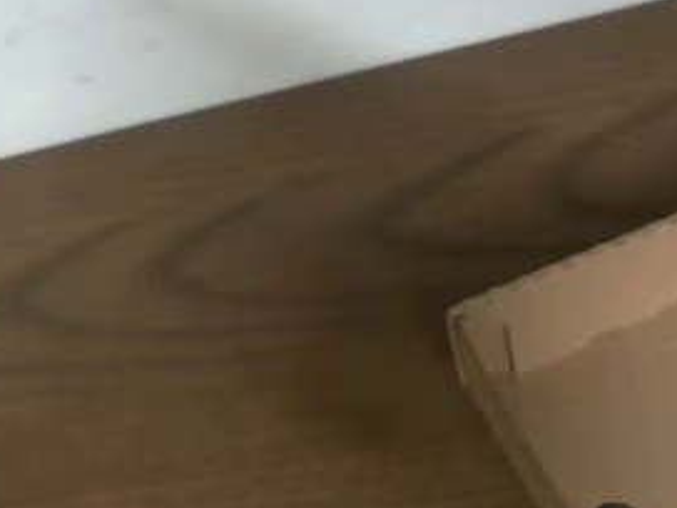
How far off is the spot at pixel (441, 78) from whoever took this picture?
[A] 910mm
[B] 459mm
B
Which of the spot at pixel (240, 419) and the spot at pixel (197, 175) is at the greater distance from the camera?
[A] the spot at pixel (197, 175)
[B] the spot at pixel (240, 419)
A
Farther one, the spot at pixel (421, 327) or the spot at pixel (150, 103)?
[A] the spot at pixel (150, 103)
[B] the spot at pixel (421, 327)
A
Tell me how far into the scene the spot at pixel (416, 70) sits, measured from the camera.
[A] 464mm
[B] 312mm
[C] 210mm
A
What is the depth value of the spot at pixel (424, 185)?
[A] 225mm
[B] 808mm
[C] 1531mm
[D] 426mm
D
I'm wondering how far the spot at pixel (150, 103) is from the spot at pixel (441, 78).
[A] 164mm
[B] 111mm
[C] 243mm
A
